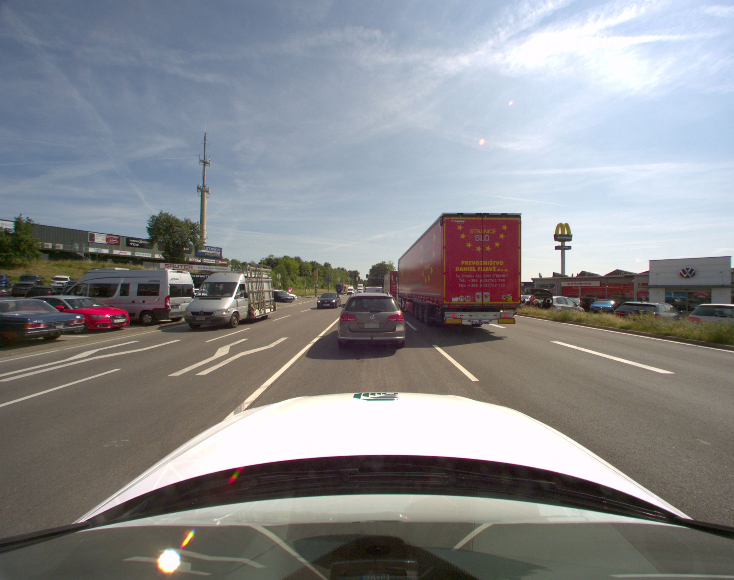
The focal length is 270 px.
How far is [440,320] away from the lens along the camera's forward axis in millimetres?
9076

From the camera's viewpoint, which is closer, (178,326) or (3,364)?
(3,364)

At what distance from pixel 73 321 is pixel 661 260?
126ft

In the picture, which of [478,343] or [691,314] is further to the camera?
[691,314]

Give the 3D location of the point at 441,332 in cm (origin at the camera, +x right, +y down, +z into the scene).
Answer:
(233, 147, 932)

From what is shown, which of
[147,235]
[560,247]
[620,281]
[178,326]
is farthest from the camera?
[147,235]

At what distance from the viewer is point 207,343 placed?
857cm

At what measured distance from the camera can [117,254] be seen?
203ft

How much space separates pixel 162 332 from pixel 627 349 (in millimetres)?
15230

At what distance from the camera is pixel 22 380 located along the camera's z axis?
16.6 feet

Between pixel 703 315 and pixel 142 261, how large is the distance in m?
88.7

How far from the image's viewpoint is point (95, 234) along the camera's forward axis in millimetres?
60227

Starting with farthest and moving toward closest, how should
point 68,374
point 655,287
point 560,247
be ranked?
point 560,247, point 655,287, point 68,374

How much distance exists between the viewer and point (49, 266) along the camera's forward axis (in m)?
48.5

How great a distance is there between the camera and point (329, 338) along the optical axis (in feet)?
28.2

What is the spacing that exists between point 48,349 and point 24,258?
6043 centimetres

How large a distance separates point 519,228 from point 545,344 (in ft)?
12.0

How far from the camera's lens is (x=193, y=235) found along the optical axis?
60406 mm

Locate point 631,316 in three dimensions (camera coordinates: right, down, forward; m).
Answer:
(11.44, 1.21, 12.14)

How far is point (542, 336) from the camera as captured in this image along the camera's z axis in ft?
29.3

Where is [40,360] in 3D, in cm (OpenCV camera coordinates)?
(-812, 173, 672)

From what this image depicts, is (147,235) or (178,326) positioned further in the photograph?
(147,235)

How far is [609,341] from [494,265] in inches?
150
